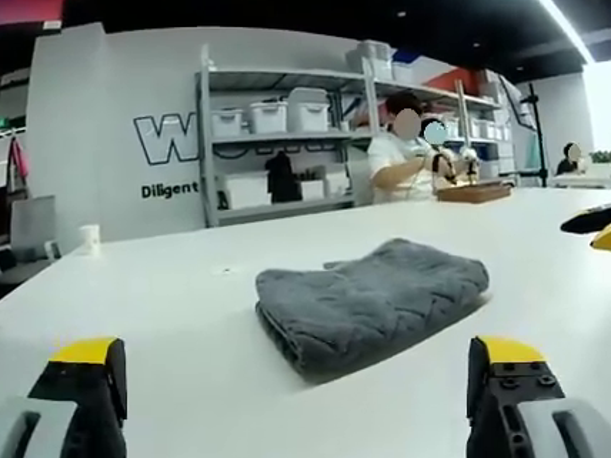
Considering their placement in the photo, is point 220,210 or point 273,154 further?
point 273,154

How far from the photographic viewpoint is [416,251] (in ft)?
1.32

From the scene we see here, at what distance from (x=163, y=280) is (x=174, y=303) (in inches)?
4.91

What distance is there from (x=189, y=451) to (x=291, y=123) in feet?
8.19

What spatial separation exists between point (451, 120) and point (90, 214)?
404.6cm

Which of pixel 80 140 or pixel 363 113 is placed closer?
pixel 80 140

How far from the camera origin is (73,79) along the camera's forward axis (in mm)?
1834

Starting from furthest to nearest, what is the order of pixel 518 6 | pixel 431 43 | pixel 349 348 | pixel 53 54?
1. pixel 431 43
2. pixel 518 6
3. pixel 53 54
4. pixel 349 348

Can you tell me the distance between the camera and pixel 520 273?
1.209ft

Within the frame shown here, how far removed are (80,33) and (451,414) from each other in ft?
10.71

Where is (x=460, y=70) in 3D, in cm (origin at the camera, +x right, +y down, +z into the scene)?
(255.2, -251.3, 400.0)

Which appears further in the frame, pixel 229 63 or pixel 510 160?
pixel 510 160

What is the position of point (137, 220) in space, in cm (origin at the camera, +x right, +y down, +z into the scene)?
(-148.4, -5.7, 241.6)

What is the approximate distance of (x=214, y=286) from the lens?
47.0cm

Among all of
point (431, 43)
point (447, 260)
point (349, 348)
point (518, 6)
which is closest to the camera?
point (349, 348)

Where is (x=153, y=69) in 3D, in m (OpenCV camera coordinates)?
(-1.414, -1.471, 2.298)

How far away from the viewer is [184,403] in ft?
0.64

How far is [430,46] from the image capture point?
3.39 m

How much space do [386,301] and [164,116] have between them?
275.2 cm

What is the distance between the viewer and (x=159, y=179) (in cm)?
247.6

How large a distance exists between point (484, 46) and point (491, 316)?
4.74 meters

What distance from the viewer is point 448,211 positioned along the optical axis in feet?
3.25

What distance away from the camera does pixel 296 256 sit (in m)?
0.62
